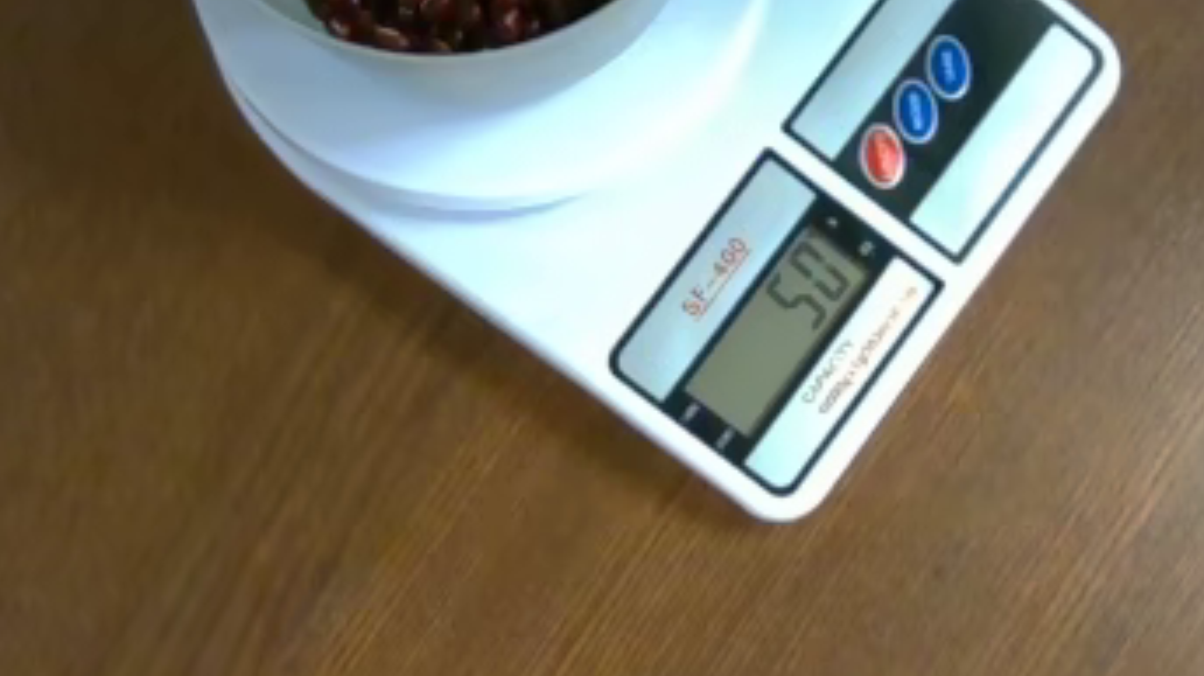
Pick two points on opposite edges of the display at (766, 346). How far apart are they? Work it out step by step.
Physical span ≈ 5.2 cm
Edge pixels: (714, 414), (841, 251)
Span in the image = √((841 - 714)² + (414 - 251)²) = 207 px
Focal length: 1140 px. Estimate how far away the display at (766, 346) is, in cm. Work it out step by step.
Depth = focal length × physical span / span in the image = 1140 × 5.2 / 207 = 28.6 cm
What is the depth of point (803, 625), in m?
0.291
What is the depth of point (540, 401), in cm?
29.8
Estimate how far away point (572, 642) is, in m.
0.291
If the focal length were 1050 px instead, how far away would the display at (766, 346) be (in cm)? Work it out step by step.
Depth = focal length × physical span / span in the image = 1050 × 5.2 / 207 = 26.4 cm
